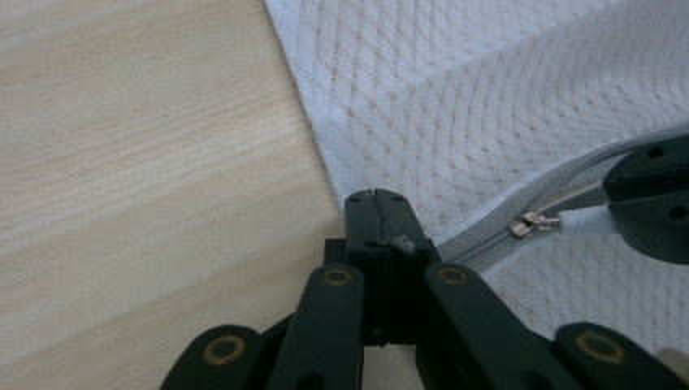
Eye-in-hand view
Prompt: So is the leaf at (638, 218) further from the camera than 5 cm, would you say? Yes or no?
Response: I don't see the leaf anywhere in the frame.

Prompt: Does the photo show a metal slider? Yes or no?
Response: Yes.

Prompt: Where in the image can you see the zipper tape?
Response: (488, 239)

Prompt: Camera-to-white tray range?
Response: I don't see a white tray.

